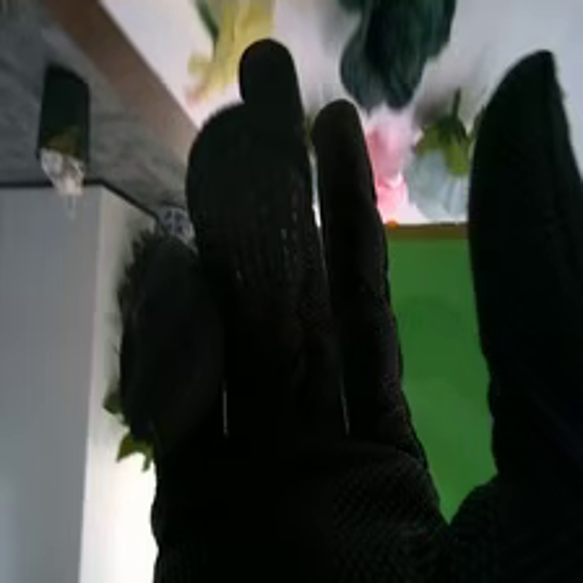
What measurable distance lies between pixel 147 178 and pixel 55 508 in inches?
68.15

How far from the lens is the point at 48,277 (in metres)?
2.608

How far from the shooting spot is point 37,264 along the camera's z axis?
8.615 ft

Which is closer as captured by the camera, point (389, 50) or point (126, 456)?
point (389, 50)

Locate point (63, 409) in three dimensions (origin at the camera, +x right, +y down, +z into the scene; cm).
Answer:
(-197.9, 58.2, 249.9)

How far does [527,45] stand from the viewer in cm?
13.9

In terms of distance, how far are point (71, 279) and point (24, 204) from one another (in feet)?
2.121

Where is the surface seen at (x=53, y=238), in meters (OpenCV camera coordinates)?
(-2.180, -0.261, 2.635)

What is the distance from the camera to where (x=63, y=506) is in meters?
2.430

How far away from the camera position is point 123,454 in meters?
2.718

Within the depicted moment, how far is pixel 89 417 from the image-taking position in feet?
8.097

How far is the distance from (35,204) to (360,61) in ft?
11.573

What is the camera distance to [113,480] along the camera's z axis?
2632 mm

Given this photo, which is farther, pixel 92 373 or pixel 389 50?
pixel 92 373

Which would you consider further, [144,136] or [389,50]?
[144,136]

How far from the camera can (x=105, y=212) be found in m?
2.644

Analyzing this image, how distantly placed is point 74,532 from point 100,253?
1.323 m
